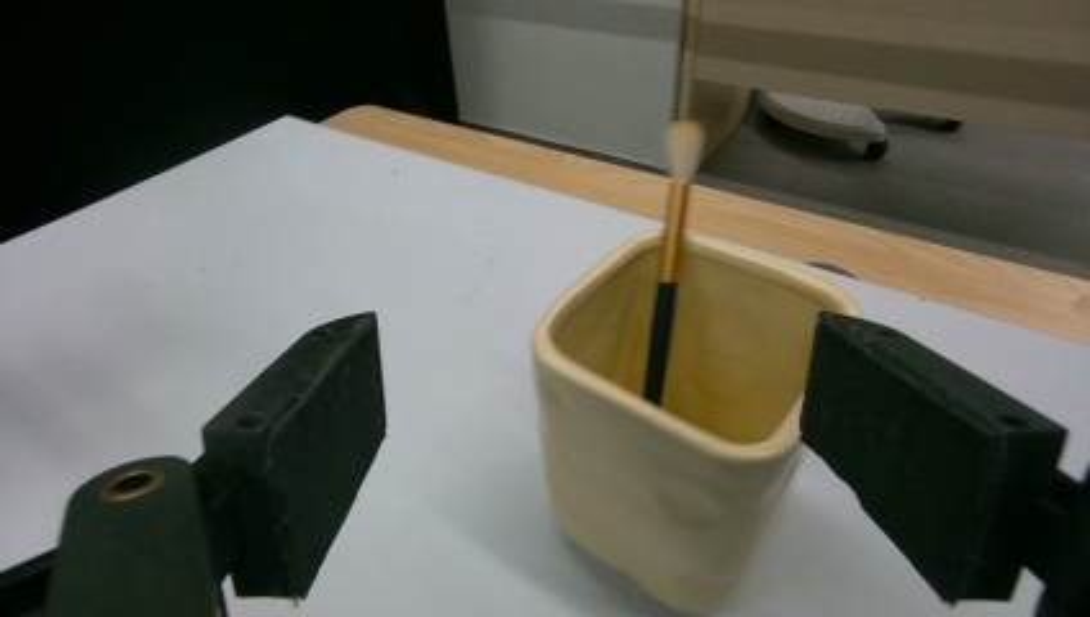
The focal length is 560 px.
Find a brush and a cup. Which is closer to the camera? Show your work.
Brush: at (667, 302), depth ≈ 19.8 cm
Cup: at (682, 464), depth ≈ 14.3 cm
Comparison: 14.3 < 19.8
Answer: cup
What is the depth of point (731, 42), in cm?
128.8
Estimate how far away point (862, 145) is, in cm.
161.5
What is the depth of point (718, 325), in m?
0.211
